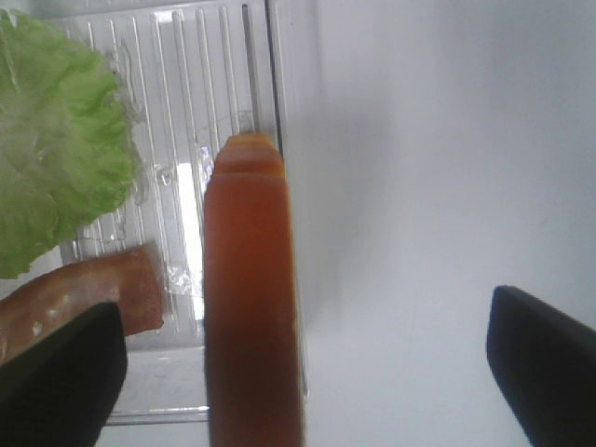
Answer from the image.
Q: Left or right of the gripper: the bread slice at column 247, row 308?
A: Left.
